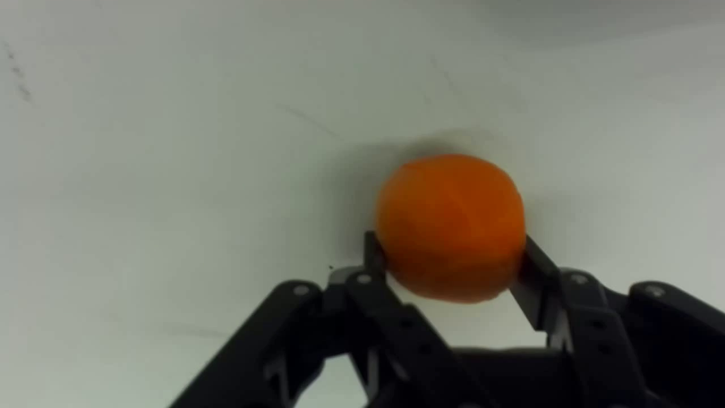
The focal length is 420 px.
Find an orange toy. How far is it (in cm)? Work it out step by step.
Location: (449, 224)
Opposite edges: (376, 228), (524, 228)
Size in pixels = 524 - 376 = 148 px
Actual size ≈ 5.3 cm
Depth = focal length * actual size / size in pixels = 420 * 5.3 / 148 = 15.0 cm
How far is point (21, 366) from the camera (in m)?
0.20
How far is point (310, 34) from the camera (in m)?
0.17
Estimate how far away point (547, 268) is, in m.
0.13
